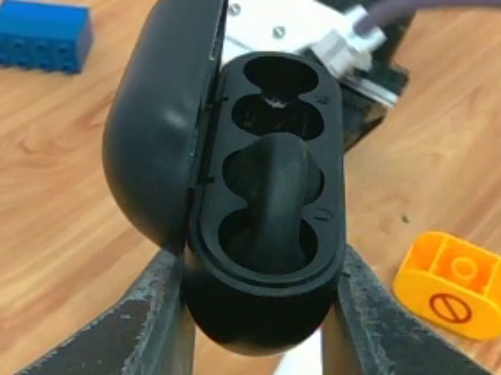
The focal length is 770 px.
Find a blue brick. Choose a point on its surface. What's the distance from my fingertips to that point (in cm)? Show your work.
Where the fingertips would meet: at (261, 256), depth ≈ 14.9 cm
Blue brick: at (38, 30), depth ≈ 53.4 cm
Ahead = object depth - fingertip depth = 53.4 - 14.9 = 38.5 cm
Right of the fingertips ≈ -16.0 cm
Down from the fingertips ≈ -11.3 cm
Distance = √(ahead² + right² + down²) = √(38.5² + (-16.0)² + (-11.3)²) = 43.2 cm
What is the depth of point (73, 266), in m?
0.44
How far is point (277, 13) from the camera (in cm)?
29.6
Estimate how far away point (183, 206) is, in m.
0.11
